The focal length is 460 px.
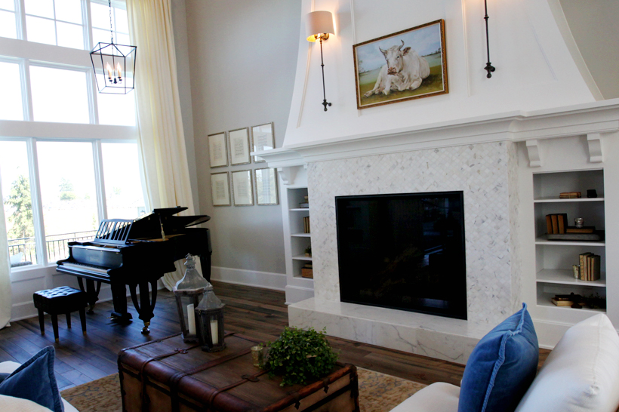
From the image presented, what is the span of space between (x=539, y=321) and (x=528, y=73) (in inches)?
78.1

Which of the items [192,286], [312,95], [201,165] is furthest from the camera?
[201,165]

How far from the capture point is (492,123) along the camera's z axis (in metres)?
3.60

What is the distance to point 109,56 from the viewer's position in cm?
468

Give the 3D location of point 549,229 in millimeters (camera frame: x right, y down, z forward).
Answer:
(1997, 196, 3945)

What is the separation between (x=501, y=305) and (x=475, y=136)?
136cm

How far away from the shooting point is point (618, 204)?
11.3 ft

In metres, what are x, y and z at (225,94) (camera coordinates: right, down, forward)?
(-1.25, -1.63, 6.69)

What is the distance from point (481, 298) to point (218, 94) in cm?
472

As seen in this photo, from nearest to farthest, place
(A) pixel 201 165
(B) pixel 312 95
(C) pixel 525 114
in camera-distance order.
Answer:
(C) pixel 525 114
(B) pixel 312 95
(A) pixel 201 165

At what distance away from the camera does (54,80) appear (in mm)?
5778

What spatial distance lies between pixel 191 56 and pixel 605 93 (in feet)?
18.3

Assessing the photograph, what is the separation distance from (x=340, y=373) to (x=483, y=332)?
180cm

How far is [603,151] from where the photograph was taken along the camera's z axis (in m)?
3.44

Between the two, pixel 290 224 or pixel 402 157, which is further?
pixel 290 224

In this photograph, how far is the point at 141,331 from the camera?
4554mm

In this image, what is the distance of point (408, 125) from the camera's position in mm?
4162

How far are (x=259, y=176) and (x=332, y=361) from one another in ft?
14.2

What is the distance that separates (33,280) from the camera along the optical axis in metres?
5.41

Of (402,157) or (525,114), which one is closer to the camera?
(525,114)

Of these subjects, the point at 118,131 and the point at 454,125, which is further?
the point at 118,131

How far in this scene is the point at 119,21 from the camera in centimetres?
642

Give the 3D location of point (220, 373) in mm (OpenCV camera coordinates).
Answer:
(-457, 854, 2283)
